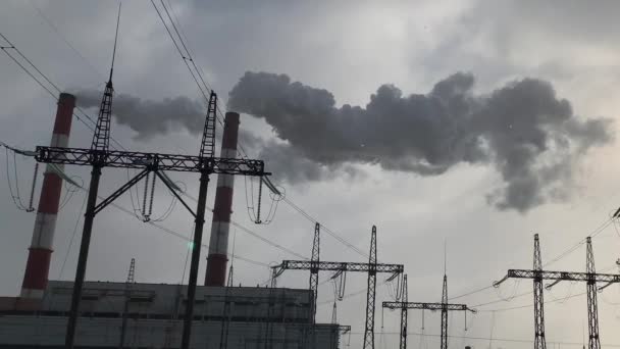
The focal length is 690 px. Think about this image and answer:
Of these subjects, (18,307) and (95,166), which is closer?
(95,166)

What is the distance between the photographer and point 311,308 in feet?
214

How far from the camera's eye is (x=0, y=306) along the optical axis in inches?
2491

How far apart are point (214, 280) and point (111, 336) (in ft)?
33.2

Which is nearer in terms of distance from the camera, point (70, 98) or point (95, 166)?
point (95, 166)

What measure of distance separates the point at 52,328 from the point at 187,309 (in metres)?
36.6

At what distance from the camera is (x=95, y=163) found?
32.5 m

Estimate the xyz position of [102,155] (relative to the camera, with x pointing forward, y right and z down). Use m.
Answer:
(32.69, -9.86, -0.90)

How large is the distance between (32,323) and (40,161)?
32.3 meters

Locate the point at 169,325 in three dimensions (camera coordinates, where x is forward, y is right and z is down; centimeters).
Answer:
(5988, -1220, 1308)

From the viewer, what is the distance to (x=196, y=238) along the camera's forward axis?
29.7 meters

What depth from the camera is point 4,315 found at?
6025 cm

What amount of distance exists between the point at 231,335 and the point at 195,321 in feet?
11.8

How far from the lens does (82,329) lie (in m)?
59.8

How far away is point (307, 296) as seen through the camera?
6838cm

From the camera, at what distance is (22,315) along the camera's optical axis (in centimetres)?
6044

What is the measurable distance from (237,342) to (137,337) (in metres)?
8.60

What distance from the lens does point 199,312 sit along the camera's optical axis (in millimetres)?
65812

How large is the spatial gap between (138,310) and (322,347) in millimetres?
18323

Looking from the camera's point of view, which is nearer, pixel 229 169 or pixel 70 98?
pixel 229 169

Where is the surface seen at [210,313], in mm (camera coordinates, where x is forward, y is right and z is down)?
(65375, -9444, 13221)
